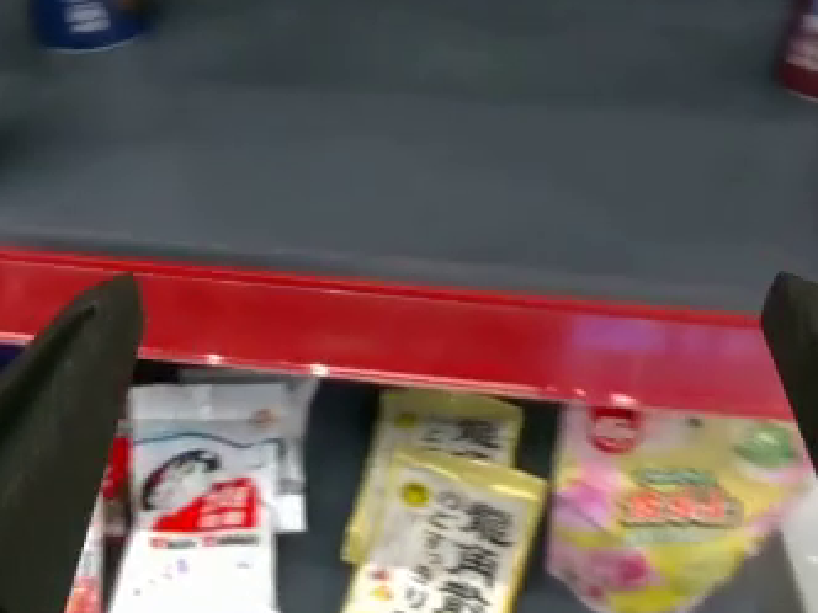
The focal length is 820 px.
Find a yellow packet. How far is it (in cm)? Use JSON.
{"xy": [434, 584], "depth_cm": 65.6}
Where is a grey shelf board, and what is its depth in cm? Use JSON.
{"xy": [523, 136], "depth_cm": 38.1}
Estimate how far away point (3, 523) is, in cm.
8.4
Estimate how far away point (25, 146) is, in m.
0.379
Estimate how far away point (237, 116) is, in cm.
39.8
